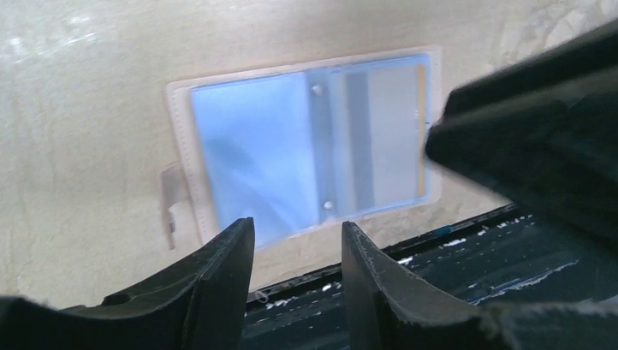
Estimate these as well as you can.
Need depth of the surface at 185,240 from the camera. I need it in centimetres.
21.7 cm

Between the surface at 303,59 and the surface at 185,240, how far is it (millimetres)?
124 mm

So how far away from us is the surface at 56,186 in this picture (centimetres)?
18.8 cm

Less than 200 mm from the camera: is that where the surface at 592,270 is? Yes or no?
no

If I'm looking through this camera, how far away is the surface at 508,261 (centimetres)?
29.7 cm

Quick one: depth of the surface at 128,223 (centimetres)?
20.5 cm

